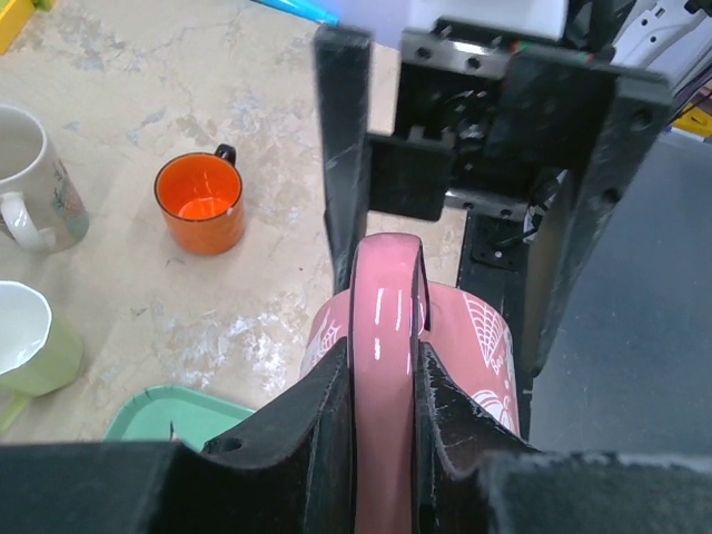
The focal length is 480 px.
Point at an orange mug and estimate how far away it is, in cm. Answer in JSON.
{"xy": [198, 184], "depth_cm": 55.4}
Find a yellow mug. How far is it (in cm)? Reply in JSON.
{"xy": [6, 344], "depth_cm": 41.5}
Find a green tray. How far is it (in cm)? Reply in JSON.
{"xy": [169, 405], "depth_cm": 47.9}
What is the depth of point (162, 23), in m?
0.70
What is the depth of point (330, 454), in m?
0.08
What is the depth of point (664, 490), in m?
0.03
